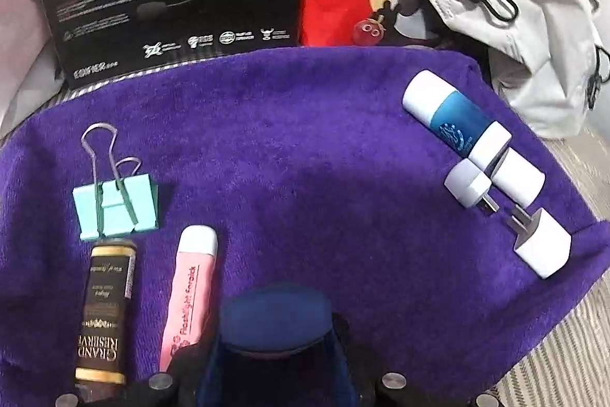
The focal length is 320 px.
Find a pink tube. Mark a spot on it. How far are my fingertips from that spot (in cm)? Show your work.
Where the fingertips would meet: pixel (276, 322), depth ≈ 13.1 cm
Pink tube: pixel (188, 289), depth ≈ 12.2 cm
Ahead = object depth − fingertip depth = 12.2 − 13.1 = -0.9 cm
Right of the fingertips ≈ -3.5 cm
Down from the fingertips ≈ -1.5 cm
Total distance = √(ahead² + right² + down²) = √((-0.9)² + (-3.5)² + (-1.5)²) = 3.9 cm
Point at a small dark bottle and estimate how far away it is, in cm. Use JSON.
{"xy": [106, 310], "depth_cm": 11.7}
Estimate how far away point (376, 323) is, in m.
0.131
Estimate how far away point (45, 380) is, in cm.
9.3
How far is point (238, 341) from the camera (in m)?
0.092
